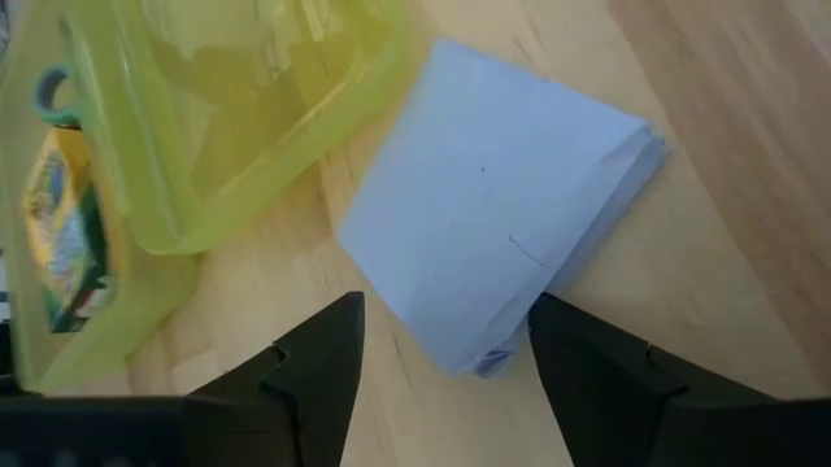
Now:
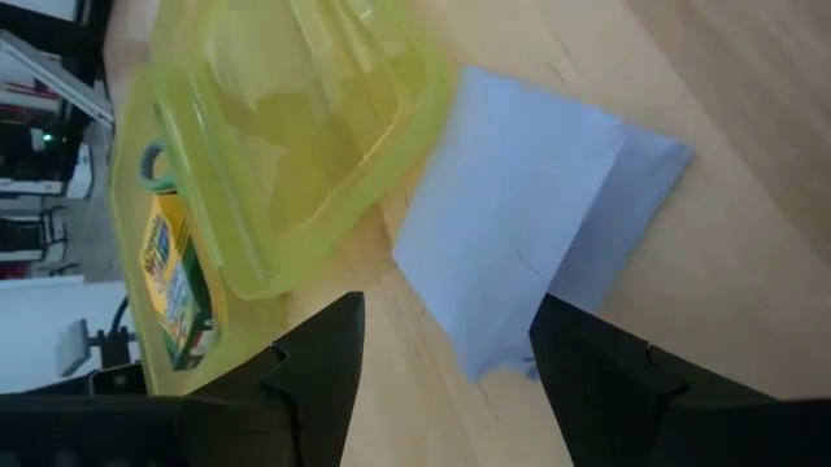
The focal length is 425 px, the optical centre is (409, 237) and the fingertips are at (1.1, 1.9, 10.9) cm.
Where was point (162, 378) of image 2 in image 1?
[36, 340]
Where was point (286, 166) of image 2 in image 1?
[218, 123]
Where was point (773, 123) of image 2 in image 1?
[720, 124]
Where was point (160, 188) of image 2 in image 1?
[58, 121]
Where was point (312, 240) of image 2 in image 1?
[238, 199]
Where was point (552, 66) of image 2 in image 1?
[518, 41]
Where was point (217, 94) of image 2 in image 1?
[148, 33]
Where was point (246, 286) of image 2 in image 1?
[153, 240]
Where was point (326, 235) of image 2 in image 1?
[254, 194]
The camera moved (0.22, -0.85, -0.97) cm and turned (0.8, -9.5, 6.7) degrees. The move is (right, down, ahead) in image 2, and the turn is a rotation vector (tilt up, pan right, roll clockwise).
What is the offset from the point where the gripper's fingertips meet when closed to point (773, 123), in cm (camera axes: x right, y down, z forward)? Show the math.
In image 1: (720, 124)
Lens distortion: small
Without the rotation = (720, 124) rotated by (-0.8, 9.5, -6.7) degrees = (824, 69)
Parallax in y = 69 - 123 = -54 px
Pixels from centre = 69 - 237 = -168 px
Depth = (focal length * move down - pixels from centre * move ahead) / parallax = (425 * (-0.85) - (-168) * (-0.97)) / (-54) = (-361.25 - 162.96) / (-54) = -524.21 / (-54) = 9.7 cm
Right of the camera = (x - centre x) * depth / focal length = (773 - 409) * 9.7 / 425 = 8.3 cm
Down from the camera = (y - centre y) * depth / focal length = (123 - 237) * 9.7 / 425 = -2.6 cm
Offset = (right, down, depth) - fingertips = (8.3, -2.6, 9.7) - (1.1, 1.9, 10.9) = (7.2, -4.5, -1.2) cm
Between the fingers? no
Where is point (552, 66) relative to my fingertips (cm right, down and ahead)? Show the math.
In image 1: (518, 41)
Lens distortion: small
Without the rotation = (518, 41) rotated by (-0.8, 9.5, -6.7) degrees = (571, 22)
Parallax in y = 22 - 66 = -44 px
Pixels from centre = 22 - 237 = -215 px
Depth = (focal length * move down - pixels from centre * move ahead) / parallax = (425 * (-0.85) - (-215) * (-0.97)) / (-44) = (-361.25 - 208.55) / (-44) = -569.8 / (-44) = 12.9 cm
Right of the camera = (x - centre x) * depth / focal length = (552 - 409) * 12.9 / 425 = 4.3 cm
Down from the camera = (y - centre y) * depth / focal length = (66 - 237) * 12.9 / 425 = -5.2 cm
Offset = (right, down, depth) - fingertips = (4.3, -5.2, 12.9) - (1.1, 1.9, 10.9) = (3.2, -7.1, 2.0) cm
Between the fingers? no
